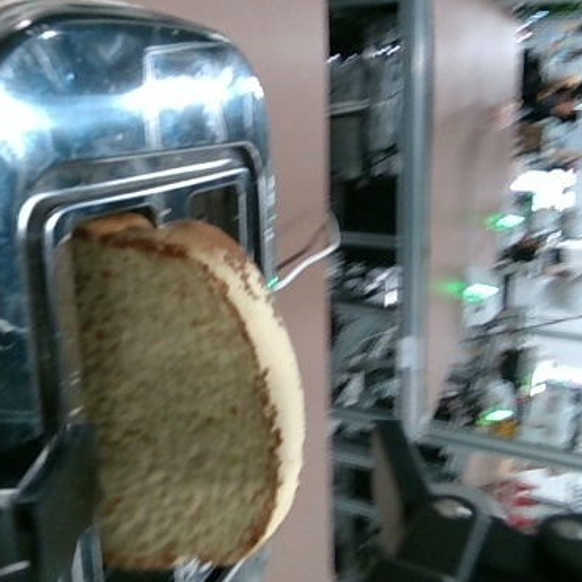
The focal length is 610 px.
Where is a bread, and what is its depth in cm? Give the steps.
Pixel: (194, 398)
Edge pixels: (178, 222), (206, 561)
Size in pixels = √((206 - 178)² + (561 - 222)²) = 340 px
Physical size ≈ 9.5 cm
Distance from the camera = focal length × physical size / size in pixels = 610 × 9.5 / 340 = 17.0 cm
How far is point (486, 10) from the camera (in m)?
2.09
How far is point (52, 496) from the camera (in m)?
0.12
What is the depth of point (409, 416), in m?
1.57
